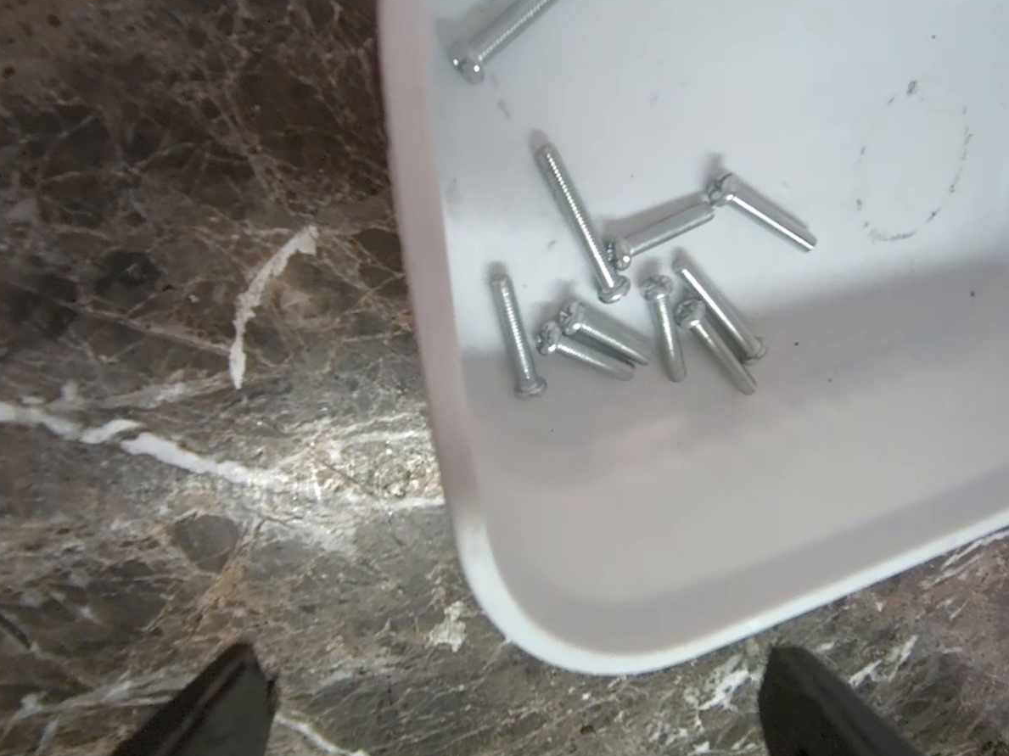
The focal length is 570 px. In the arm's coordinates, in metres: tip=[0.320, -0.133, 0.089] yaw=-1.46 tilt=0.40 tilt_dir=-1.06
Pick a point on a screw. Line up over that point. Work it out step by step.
Screw: at (611, 284)
Going straight down, the gripper lands at: (502, 642)
Offset right in the picture ~ 0.052 m
Offset up in the picture ~ 0.046 m
Picture right, in the arm's axes = (cos(yaw), sin(yaw)) = (cos(-1.46), sin(-1.46)) = (0.111, -0.994)
Picture up, in the arm's axes = (-sin(yaw), cos(yaw)) = (0.994, 0.111)
Move = offset right * picture right + offset up * picture up = 0.052 * (0.111, -0.994) + 0.046 * (0.994, 0.111) = (0.051, -0.047) m
Target = tip + move = (0.320, -0.133) + (0.051, -0.047) = (0.371, -0.180) m
Length of the move = sqrt(0.051**2 + (-0.047)**2) = 0.069 m
Lined up before moving (within 0.02 m)? 0.069 >= 0.02, so no
